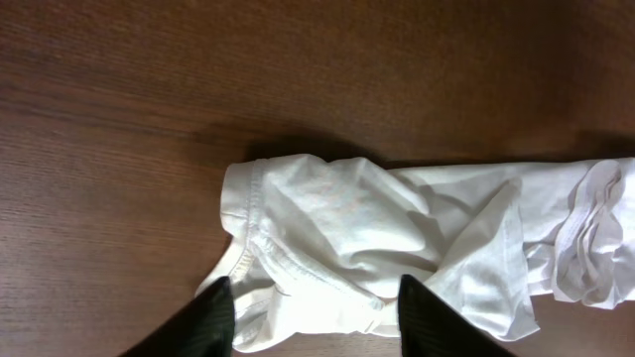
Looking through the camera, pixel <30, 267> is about 20cm away.
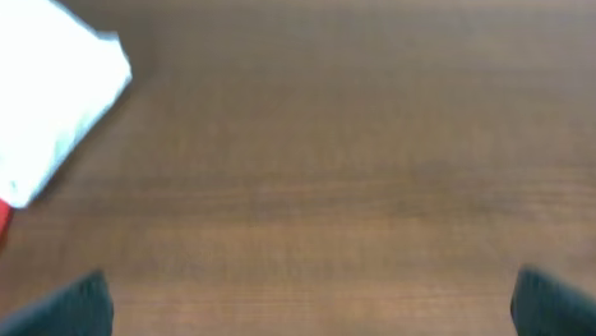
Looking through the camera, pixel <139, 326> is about 27cm away.
